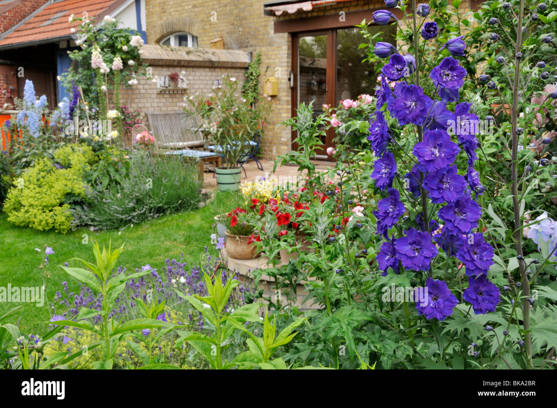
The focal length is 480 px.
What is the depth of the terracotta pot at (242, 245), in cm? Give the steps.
Opposite edges: (224, 247), (260, 253)
Real size ≈ 31.4 cm
Apparent size = √((260 - 224)² + (253 - 247)²) = 36 px
Depth = focal length · real size / apparent size = 480 · 31.4 / 36 = 418.7 cm
